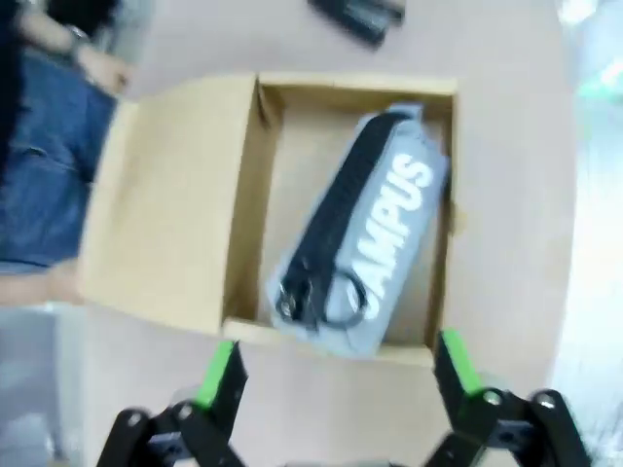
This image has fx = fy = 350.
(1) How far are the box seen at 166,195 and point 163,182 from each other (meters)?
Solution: 0.016m
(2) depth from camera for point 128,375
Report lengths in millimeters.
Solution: 392mm
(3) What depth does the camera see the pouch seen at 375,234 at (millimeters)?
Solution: 247mm
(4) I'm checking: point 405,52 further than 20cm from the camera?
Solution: yes
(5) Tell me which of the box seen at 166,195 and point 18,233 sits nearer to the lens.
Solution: the box seen at 166,195
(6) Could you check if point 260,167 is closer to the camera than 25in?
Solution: yes
